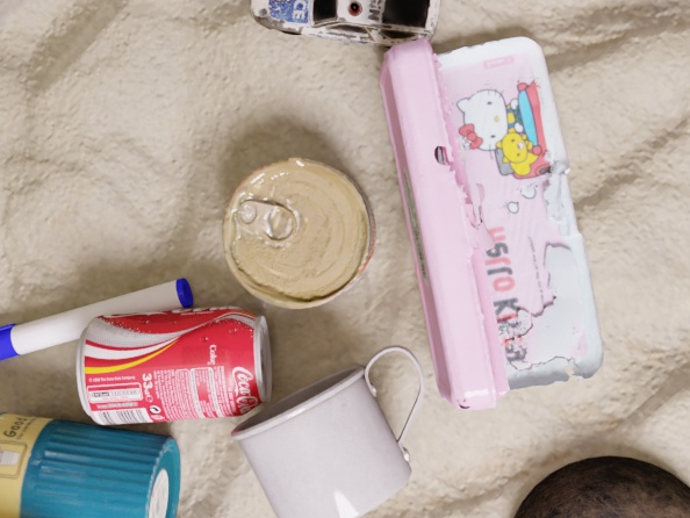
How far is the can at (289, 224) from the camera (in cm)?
62.2
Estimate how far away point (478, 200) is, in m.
0.545
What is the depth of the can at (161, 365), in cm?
62.1
